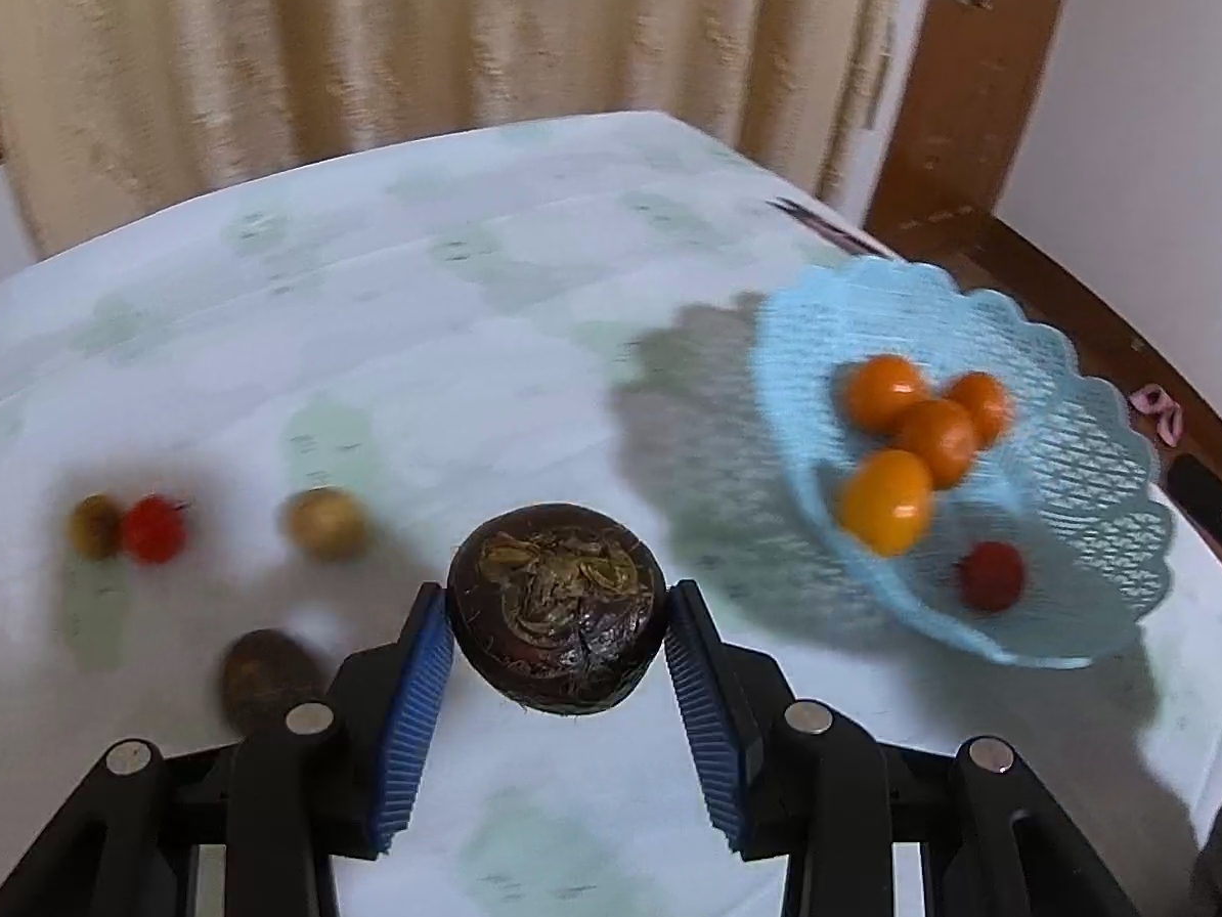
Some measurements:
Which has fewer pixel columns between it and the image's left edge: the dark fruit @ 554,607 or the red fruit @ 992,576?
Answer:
the dark fruit
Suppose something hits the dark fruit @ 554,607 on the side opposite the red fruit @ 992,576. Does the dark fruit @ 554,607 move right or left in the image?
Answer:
right
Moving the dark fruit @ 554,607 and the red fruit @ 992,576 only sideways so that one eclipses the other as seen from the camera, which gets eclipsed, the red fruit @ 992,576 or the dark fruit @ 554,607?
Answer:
the red fruit
